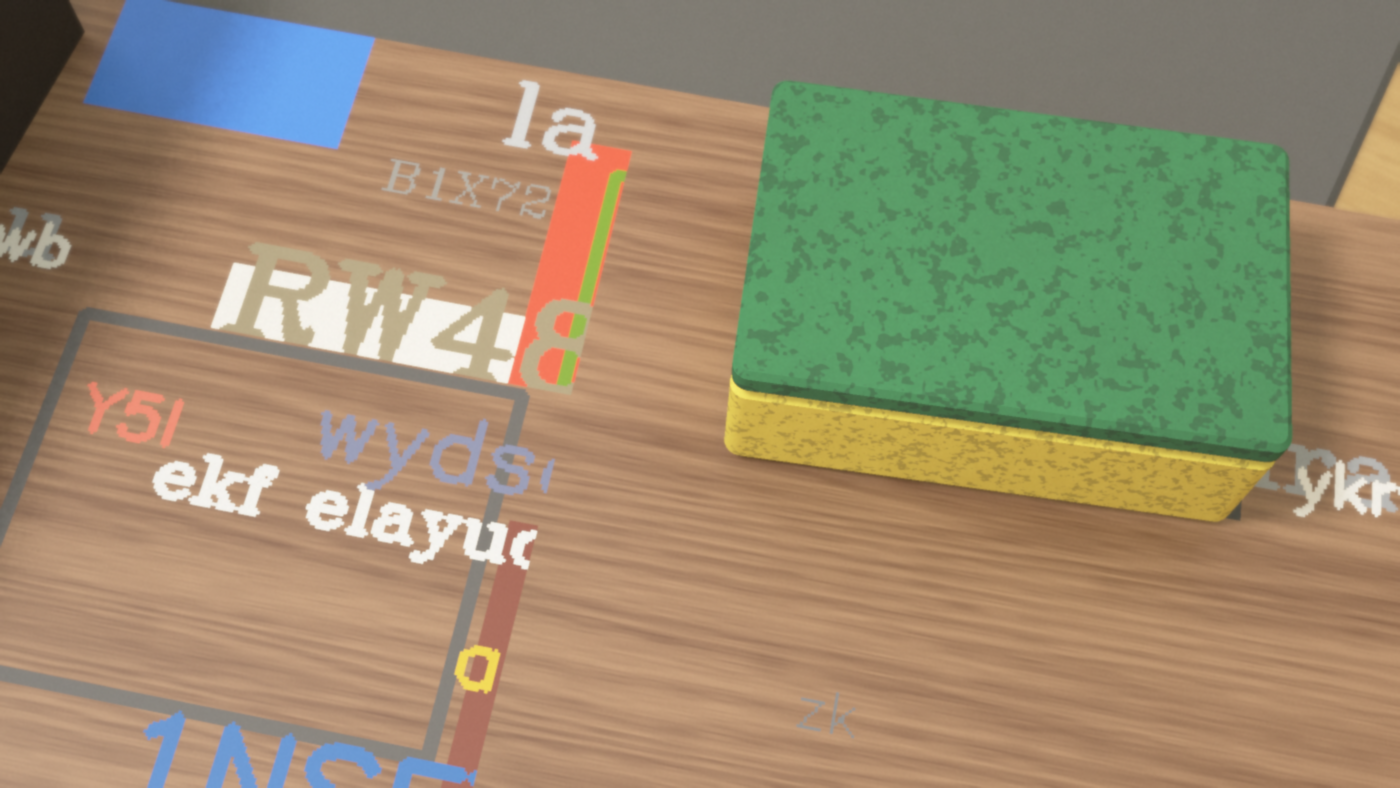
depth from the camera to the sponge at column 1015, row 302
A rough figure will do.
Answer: 257 mm
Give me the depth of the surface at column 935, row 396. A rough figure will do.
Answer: 250 mm
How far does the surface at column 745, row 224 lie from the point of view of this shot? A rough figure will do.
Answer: 300 mm
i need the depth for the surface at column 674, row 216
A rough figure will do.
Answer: 300 mm
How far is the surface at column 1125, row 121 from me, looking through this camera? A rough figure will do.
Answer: 312 mm
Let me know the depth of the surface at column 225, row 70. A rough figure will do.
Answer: 311 mm
